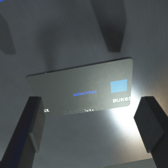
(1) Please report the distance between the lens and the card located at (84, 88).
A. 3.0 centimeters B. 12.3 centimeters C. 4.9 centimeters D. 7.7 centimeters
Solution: B
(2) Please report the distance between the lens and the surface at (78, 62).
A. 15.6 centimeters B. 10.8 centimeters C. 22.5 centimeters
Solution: B
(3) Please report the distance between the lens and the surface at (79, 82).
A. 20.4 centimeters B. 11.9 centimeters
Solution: B
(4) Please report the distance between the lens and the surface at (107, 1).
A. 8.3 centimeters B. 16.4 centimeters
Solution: A
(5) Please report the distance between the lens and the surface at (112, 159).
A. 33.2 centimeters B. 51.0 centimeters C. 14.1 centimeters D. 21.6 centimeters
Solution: D
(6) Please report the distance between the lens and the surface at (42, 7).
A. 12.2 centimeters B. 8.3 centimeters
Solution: B
